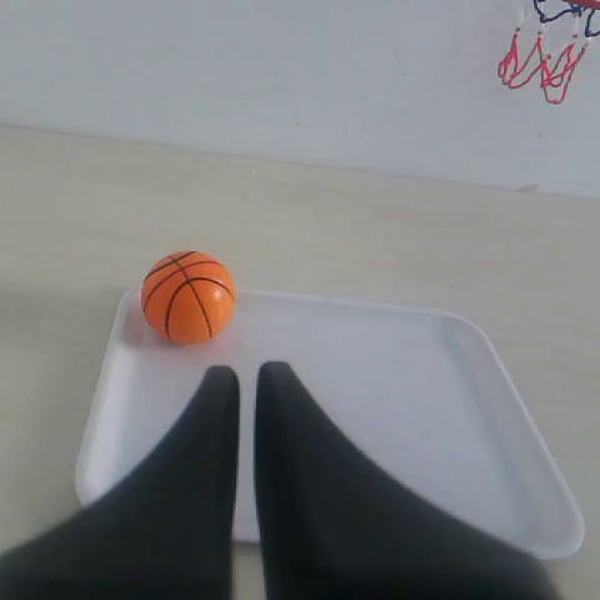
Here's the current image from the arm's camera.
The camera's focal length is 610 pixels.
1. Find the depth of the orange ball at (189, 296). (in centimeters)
Close to 36.9 centimeters.
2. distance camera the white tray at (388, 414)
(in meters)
Looks like 0.377 meters.
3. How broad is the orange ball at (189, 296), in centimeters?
I'd put it at 5.8 centimeters.
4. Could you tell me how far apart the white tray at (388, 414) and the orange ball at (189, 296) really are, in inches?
I get 5.5 inches.
